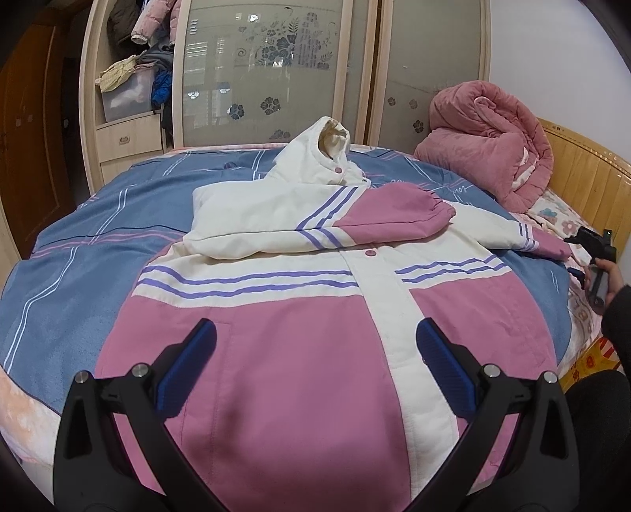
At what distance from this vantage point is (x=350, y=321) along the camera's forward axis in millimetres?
216

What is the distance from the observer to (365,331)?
0.210m

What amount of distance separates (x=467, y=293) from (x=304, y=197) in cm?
27.9

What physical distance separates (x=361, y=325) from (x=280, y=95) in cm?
110.9

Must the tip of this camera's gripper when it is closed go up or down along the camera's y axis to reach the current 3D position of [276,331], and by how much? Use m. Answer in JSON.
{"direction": "down", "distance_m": 0.032}

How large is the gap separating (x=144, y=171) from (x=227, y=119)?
511 millimetres

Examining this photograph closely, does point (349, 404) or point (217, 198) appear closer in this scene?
point (349, 404)

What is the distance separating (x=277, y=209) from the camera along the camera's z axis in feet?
1.085

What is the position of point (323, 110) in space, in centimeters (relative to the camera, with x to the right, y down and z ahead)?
(3.0, -68.5, 103.7)

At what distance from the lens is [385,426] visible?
0.143 m

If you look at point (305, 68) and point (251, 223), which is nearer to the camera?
point (251, 223)

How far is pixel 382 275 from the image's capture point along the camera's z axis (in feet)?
0.917

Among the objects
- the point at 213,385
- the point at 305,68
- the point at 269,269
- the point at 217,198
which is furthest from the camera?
the point at 305,68

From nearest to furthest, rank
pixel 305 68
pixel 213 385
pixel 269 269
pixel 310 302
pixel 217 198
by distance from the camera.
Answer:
1. pixel 213 385
2. pixel 310 302
3. pixel 269 269
4. pixel 217 198
5. pixel 305 68

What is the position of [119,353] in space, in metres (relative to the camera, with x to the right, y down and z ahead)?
(-0.165, 0.086, 0.139)

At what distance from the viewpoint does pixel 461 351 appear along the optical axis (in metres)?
0.078

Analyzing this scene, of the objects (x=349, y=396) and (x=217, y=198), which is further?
(x=217, y=198)

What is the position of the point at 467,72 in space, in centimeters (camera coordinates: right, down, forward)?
(95.1, -113.7, 99.3)

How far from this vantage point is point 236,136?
1021 mm

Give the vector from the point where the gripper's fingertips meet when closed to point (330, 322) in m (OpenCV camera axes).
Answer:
(0.012, 0.029, 0.081)

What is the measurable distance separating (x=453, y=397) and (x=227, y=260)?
26.3cm

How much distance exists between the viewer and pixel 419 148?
107.7cm

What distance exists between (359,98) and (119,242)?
120.8cm

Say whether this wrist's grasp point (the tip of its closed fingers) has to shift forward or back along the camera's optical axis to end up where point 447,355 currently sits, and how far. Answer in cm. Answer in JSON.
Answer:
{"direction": "back", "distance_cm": 5.1}

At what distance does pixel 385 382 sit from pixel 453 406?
11.9cm

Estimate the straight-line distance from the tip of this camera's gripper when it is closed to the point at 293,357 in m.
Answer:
0.069

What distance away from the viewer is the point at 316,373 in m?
0.169
